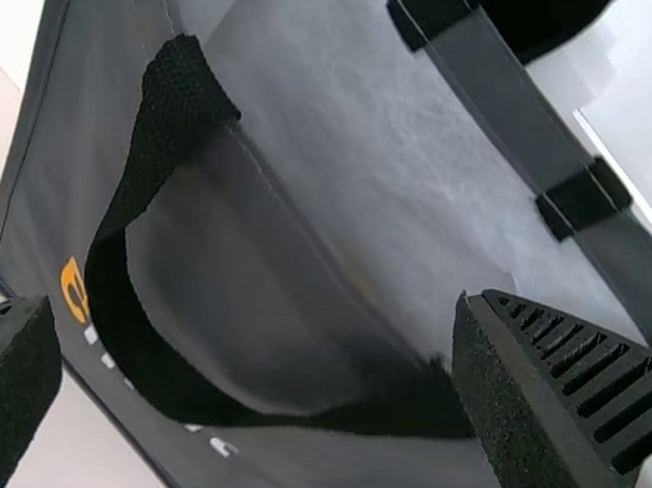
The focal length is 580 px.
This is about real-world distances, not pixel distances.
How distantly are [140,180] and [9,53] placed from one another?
442 millimetres

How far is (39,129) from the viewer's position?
284 mm

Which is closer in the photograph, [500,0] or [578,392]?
[578,392]

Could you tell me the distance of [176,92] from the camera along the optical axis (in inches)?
6.43

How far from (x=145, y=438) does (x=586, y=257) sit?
34.4cm

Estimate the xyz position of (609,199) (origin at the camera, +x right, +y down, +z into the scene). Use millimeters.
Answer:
(128, -20, 268)

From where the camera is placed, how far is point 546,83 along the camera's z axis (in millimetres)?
275

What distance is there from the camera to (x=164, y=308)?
0.803 feet

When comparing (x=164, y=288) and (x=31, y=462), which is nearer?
(x=164, y=288)

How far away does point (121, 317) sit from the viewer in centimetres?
24.0

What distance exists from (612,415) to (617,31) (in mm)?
395

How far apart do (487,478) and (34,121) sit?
0.864ft

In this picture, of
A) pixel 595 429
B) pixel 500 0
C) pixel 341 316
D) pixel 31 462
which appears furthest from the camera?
pixel 31 462

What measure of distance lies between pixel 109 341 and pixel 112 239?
0.049 m

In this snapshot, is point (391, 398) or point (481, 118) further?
point (481, 118)

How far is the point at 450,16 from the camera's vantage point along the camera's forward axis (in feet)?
0.866

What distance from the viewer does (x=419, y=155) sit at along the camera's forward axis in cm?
30.7

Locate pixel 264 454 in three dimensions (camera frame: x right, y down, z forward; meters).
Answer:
(-0.035, 0.120, 0.323)

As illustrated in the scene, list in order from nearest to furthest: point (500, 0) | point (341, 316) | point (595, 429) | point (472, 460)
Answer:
point (595, 429) → point (341, 316) → point (472, 460) → point (500, 0)

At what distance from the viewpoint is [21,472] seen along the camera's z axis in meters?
0.428

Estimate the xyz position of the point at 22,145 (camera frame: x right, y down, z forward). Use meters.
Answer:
(-0.162, -0.053, 0.303)

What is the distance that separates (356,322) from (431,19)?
6.36 inches

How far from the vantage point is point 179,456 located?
417 mm
